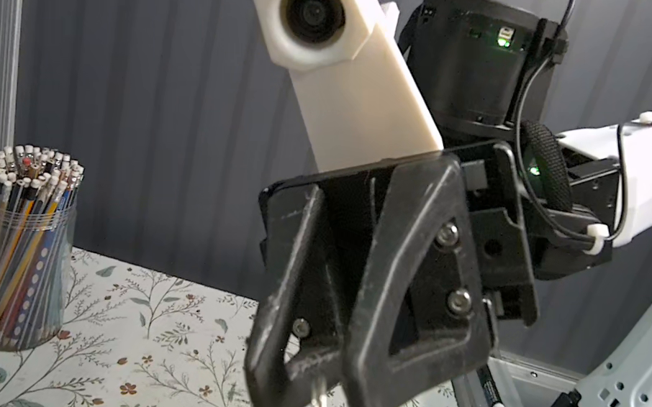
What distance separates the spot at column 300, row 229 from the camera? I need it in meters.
Roughly 0.159 meters.

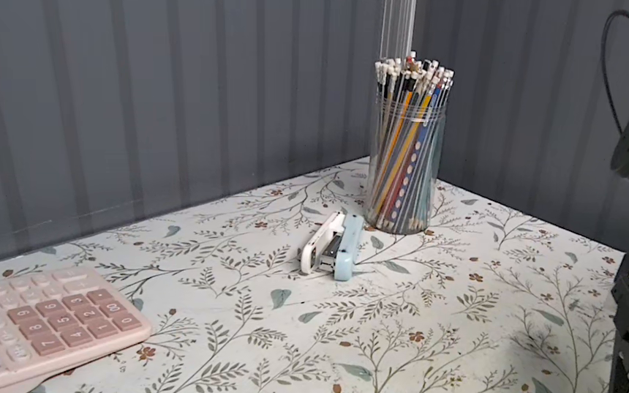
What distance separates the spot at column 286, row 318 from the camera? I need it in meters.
Roughly 0.447 meters.

